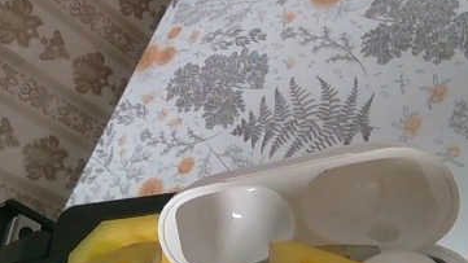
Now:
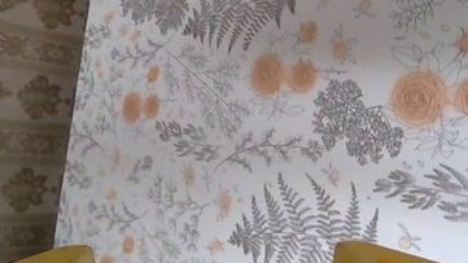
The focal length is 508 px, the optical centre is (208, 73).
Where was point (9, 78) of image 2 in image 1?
[22, 128]
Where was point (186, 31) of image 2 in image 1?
[236, 132]
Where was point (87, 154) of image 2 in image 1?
hidden
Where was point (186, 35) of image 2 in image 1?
[235, 135]
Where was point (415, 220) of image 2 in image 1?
out of view
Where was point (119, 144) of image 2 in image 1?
hidden
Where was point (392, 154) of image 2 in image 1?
out of view
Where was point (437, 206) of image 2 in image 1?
out of view
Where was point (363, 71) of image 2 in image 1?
hidden
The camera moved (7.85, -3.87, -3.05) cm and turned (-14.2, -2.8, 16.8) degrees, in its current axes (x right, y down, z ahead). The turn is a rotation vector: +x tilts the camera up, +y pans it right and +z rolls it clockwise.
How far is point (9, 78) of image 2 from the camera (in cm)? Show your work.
Match in image 1: (22, 128)
Lens distortion: small
Without the rotation = (22, 128) rotated by (14.2, 2.8, -16.8) degrees = (56, 50)
Disparity in x = 56 − 9 = 47 px
Pixels from centre = 56 − 208 = -152 px
Depth = (focal length × move right − pixels from centre × move ahead) ÷ disparity = (508 × 7.85 − (-152) × (-3.05)) ÷ 47 = (3987.8 − 463.6) ÷ 47 = 3524.2 ÷ 47 = 75.0 cm
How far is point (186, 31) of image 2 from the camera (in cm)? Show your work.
Match in image 1: (236, 132)
Lens distortion: small
Without the rotation = (236, 132) rotated by (14.2, 2.8, -16.8) degrees = (258, -7)
Disparity in x = 258 − 186 = 72 px
Pixels from centre = 258 − 208 = 50 px
Depth = (focal length × move right − pixels from centre × move ahead) ÷ disparity = (508 × 7.85 − 50 × (-3.05)) ÷ 72 = (3987.8 − (-152.5)) ÷ 72 = 4140.3 ÷ 72 = 57.5 cm
